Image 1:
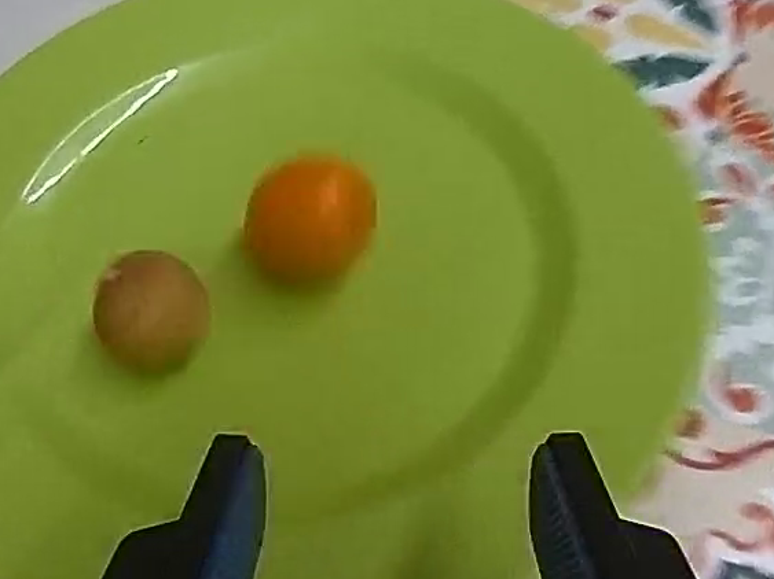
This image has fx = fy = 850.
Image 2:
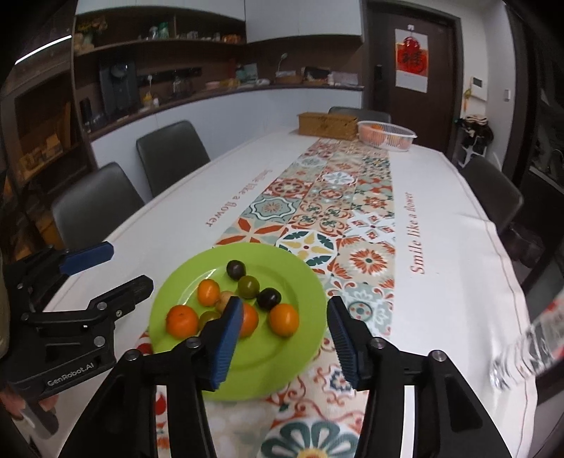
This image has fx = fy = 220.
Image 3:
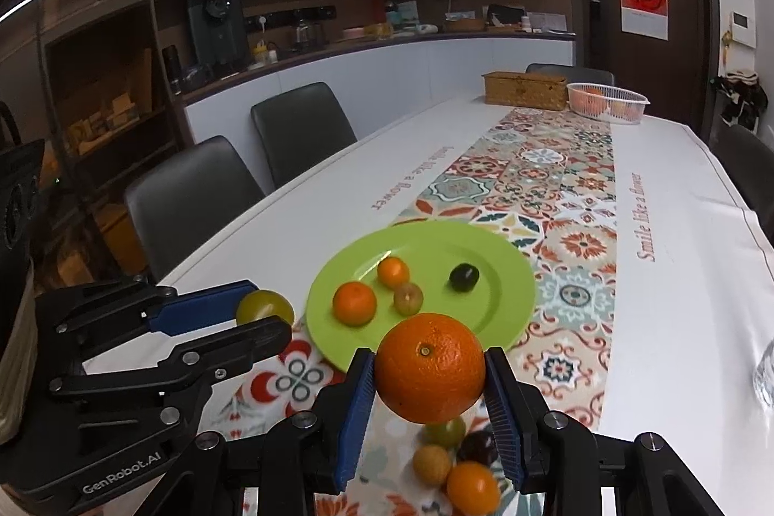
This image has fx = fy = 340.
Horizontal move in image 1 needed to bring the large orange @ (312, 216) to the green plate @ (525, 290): right.
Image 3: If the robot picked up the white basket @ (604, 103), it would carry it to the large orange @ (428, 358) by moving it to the left in the frame.
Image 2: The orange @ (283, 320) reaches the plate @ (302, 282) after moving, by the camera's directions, 2 centimeters right, 3 centimeters up and 5 centimeters forward.
